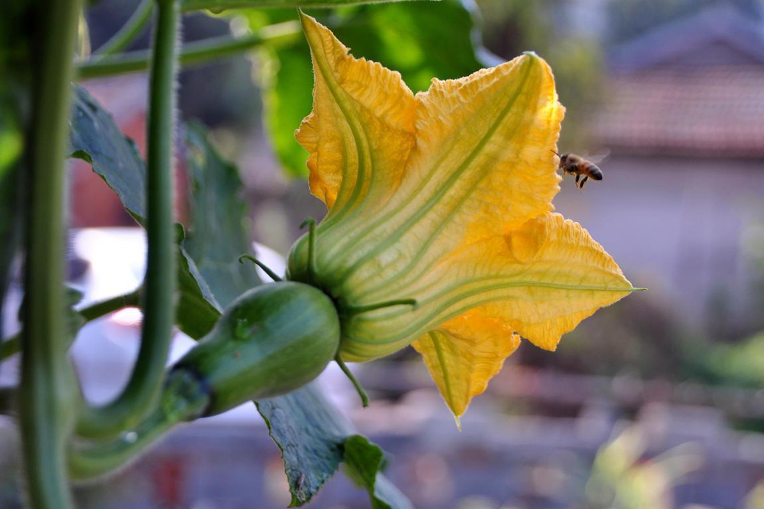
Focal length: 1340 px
1. Quick one: how much further out is the spot at pixel 403,285 than the spot at pixel 57,348?
about 10.6 centimeters
2. How far away does the flower petal at 469,170 sit from the point where this was shot?
about 39.3 centimeters
3. Give the depth of the pumpkin flower relative to the camera.
about 39.8 centimeters
4. Depth to the spot at pixel 374,290, please.
about 37.7 centimeters
5. how far is it the pumpkin flower at 443,216 to the flower petal at 469,170
about 1.6 centimeters
6. Tell me the distance from the viewpoint to the spot at pixel 199,298.
about 40.4 centimeters
